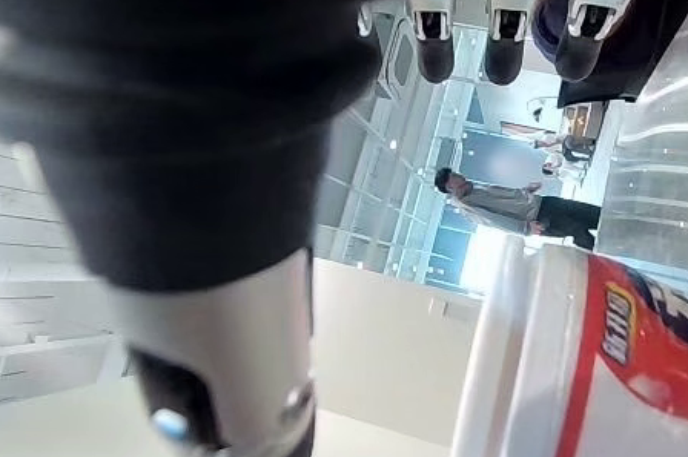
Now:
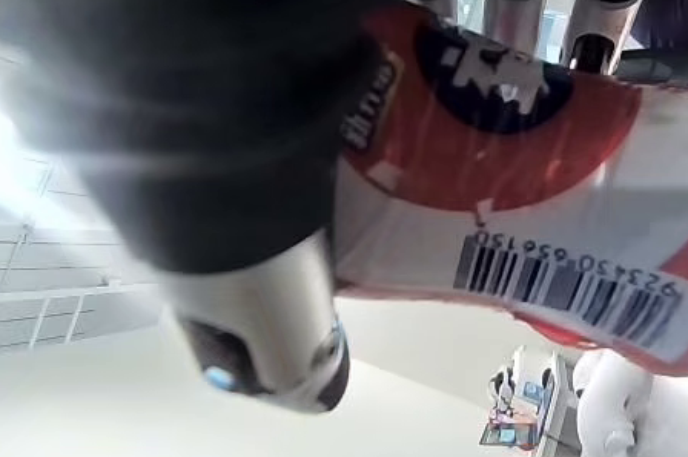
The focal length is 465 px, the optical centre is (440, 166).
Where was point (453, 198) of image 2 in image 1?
moved
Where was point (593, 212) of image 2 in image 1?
moved
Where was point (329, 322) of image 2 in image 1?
on the gripper
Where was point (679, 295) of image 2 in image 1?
moved
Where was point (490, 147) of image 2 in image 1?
moved
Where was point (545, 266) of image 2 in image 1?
moved
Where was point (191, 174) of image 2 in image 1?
on the gripper
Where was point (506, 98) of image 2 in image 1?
moved
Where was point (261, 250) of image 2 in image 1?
on the gripper
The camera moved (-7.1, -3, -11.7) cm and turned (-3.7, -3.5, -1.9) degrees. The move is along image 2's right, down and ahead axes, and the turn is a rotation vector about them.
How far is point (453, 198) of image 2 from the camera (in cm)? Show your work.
Match in image 1: it moved, so can't triangulate
Depth ≈ 8.0 cm
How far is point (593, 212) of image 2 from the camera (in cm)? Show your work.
Match in image 1: it moved, so can't triangulate
Depth ≈ 8.0 cm
